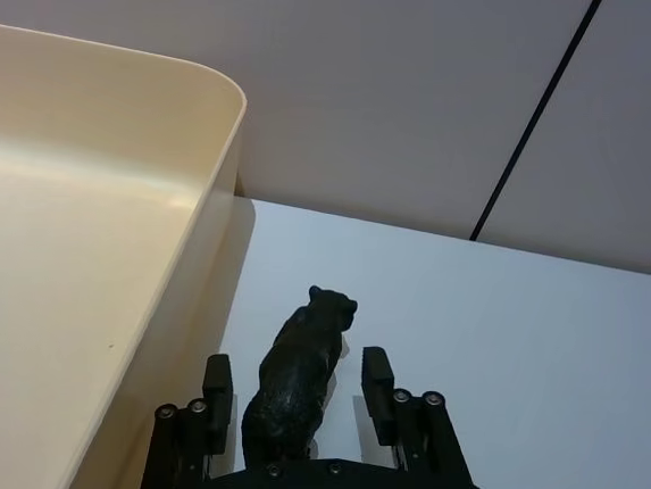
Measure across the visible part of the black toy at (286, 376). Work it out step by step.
Physical size ≈ 2.7 cm
Edge pixels: (259, 368), (327, 390)
Size in the image = sqrt((327 - 259)^2 + (390 - 368)^2) = 71 px
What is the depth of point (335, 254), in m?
0.27
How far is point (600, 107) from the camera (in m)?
0.25
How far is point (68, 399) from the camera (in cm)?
18.6
